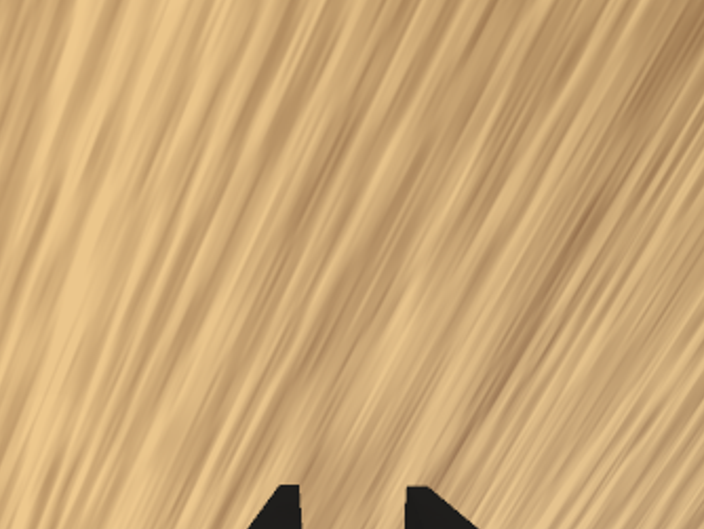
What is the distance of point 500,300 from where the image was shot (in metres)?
0.26

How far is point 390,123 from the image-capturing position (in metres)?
0.23

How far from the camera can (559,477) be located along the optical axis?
300 mm

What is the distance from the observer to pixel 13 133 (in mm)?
204

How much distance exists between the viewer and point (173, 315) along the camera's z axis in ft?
0.78

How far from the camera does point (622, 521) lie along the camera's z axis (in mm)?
317

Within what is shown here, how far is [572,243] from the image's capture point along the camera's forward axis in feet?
0.85

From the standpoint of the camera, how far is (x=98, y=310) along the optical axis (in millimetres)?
230
